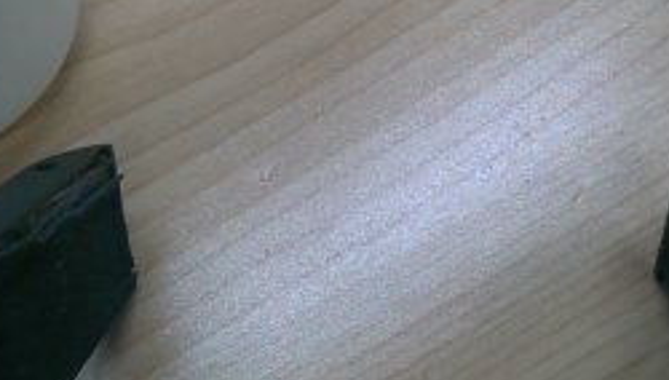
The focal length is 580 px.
1. Now find how far point x=54, y=191 is from point x=226, y=359.
[1] 4 centimeters [2] 8 centimeters [3] 2 centimeters
1
2. Depth check: which is nearer the camera, point x=226, y=359 or point x=6, y=346?
[1] point x=6, y=346 [2] point x=226, y=359
1
3. point x=156, y=6 vs point x=54, y=191, which is further away
[1] point x=54, y=191 [2] point x=156, y=6
2
4. Tell me how far into the scene point x=421, y=44 sits, measured from the camera.
[1] 12 centimeters [2] 7 centimeters
1
5. How far would I have to move to get from point x=6, y=346 to point x=105, y=86 in a straight line?
[1] 3 centimeters [2] 6 centimeters
2
